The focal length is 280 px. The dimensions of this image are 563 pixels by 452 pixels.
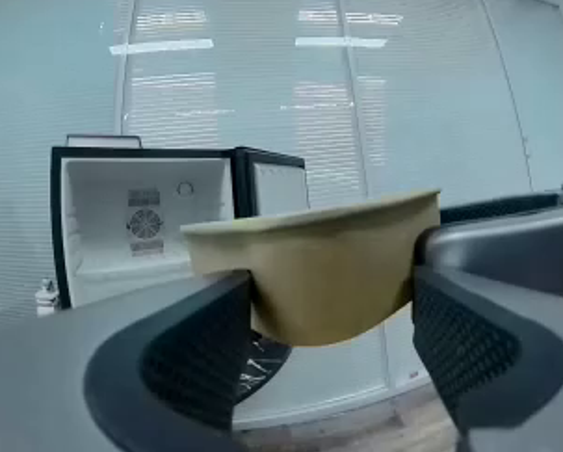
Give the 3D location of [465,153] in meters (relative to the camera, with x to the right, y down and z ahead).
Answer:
(0.976, -0.339, 1.257)

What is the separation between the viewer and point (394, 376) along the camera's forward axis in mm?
1366

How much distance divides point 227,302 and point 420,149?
4.589ft

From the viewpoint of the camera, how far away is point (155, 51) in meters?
1.111

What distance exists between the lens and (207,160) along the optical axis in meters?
0.674

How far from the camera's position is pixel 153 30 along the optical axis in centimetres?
109.6

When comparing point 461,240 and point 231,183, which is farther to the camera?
point 231,183

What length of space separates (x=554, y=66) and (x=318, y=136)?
2010mm

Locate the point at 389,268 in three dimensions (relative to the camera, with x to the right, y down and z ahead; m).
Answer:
(0.036, 0.016, 0.093)

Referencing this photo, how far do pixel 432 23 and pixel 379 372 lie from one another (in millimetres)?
1938

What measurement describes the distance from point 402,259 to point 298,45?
53.52 inches

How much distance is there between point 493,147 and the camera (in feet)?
4.169

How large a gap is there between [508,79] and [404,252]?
198.8 cm

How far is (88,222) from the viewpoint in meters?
0.716

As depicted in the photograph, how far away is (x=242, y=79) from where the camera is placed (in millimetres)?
1150

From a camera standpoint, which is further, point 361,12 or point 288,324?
point 361,12

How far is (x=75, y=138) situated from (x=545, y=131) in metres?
2.361

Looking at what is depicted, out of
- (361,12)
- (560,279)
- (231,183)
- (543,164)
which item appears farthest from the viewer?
(543,164)

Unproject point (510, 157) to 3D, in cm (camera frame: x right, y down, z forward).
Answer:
(133.8, -32.5, 128.9)

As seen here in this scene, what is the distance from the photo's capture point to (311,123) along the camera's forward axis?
118.7cm

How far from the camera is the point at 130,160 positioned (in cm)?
58.3

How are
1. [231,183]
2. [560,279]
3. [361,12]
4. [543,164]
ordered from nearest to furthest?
[560,279] < [231,183] < [361,12] < [543,164]

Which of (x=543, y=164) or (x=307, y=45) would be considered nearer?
(x=307, y=45)
